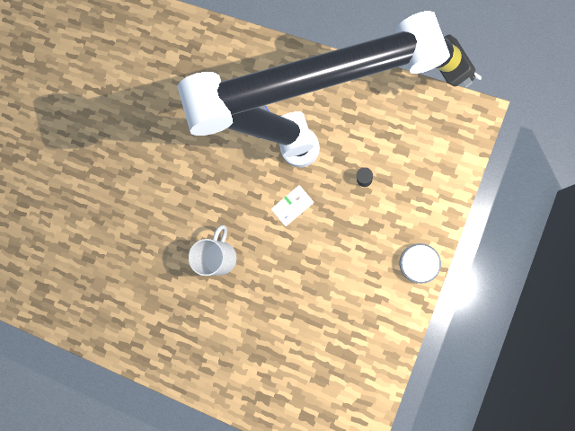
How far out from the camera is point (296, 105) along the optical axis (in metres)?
1.205

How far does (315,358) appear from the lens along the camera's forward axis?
1.140 m

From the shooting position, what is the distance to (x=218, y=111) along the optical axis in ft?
2.452

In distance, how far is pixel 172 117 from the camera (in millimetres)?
1248

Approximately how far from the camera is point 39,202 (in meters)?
1.278

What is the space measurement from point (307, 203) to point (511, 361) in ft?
2.841

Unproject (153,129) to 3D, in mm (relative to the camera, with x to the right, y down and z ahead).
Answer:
(-326, -208, 1252)

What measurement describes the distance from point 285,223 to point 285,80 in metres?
0.463

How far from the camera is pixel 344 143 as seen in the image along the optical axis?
1.179m

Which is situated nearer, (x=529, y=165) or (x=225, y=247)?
(x=225, y=247)

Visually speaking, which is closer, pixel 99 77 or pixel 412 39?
pixel 412 39

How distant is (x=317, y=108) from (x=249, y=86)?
17.89 inches

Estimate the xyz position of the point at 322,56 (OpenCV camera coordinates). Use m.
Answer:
(0.054, -0.244, 0.790)

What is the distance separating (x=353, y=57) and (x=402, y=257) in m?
0.476

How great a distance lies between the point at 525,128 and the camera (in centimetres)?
174.9

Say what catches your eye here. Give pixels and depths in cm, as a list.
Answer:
- cylinder (364, 177): 111.4 cm
- card (292, 206): 118.1 cm
- can (420, 263): 109.3 cm
- mug (212, 255): 119.4 cm

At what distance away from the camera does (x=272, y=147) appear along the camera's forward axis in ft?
3.947

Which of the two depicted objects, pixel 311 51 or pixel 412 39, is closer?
pixel 412 39
